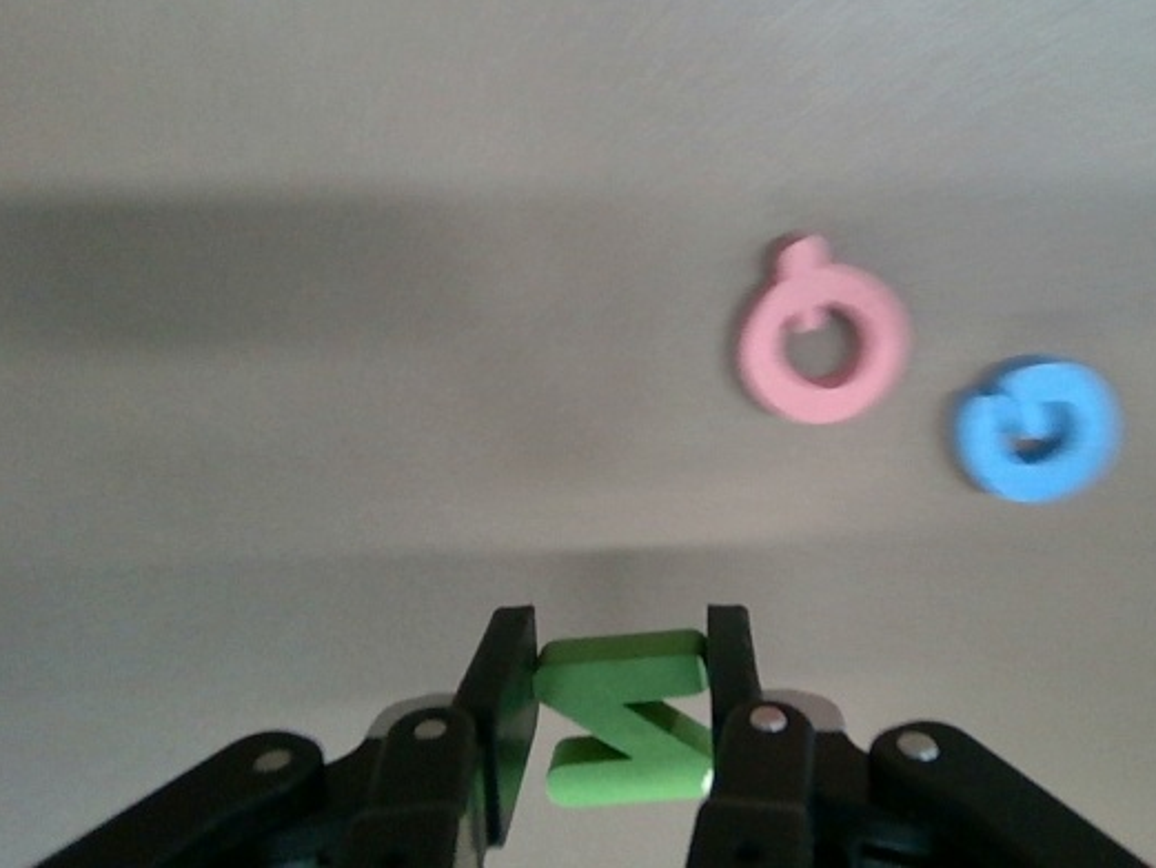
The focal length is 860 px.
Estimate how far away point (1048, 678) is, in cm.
20.6
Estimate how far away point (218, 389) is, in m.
0.173
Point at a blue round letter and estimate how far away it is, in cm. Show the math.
Location: (1037, 431)
Edges: (1037, 358), (1037, 502)
Size in pixels = 502 - 358 = 144 px
Physical size ~ 3.2 cm
Distance from the camera = focal length * physical size / size in pixels = 860 * 3.2 / 144 = 19.1 cm
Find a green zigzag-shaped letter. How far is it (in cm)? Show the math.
Location: (622, 718)
Edges: (615, 635), (629, 803)
Size in pixels = sqrt((629 - 615)**2 + (803 - 635)**2) = 169 px
Physical size ~ 3.1 cm
Distance from the camera = focal length * physical size / size in pixels = 860 * 3.1 / 169 = 15.8 cm
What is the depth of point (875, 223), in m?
0.175
